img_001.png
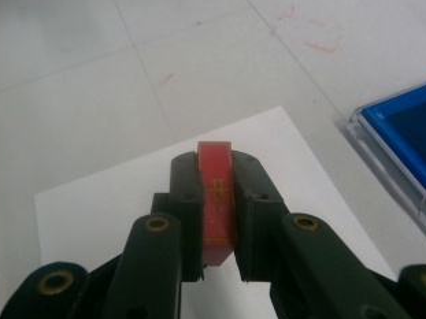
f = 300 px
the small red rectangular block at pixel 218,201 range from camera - 3.5 in
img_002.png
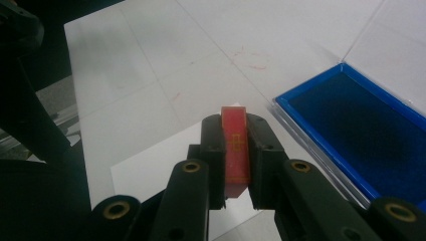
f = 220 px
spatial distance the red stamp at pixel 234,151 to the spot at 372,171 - 5.1 in
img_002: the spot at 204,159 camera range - 3.0 in
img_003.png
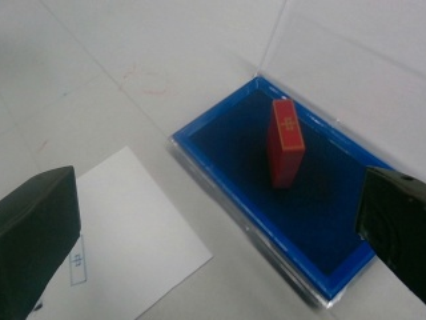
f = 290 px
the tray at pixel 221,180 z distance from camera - 7.1 in
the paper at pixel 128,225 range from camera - 7.3 in
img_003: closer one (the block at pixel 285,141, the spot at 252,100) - the block at pixel 285,141
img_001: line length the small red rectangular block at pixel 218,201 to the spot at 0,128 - 6.4 in
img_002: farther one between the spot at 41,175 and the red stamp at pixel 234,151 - the spot at 41,175
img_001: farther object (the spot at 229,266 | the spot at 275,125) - the spot at 275,125
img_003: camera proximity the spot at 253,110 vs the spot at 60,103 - the spot at 253,110
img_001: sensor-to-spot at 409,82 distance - 7.3 in
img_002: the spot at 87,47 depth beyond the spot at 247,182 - 10.4 in
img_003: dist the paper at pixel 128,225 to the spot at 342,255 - 4.9 in
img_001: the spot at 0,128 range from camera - 6.9 in
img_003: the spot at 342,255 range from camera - 6.0 in
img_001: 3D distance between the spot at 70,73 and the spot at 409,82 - 8.4 in
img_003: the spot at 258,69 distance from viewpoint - 9.6 in
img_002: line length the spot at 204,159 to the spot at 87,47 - 14.1 in
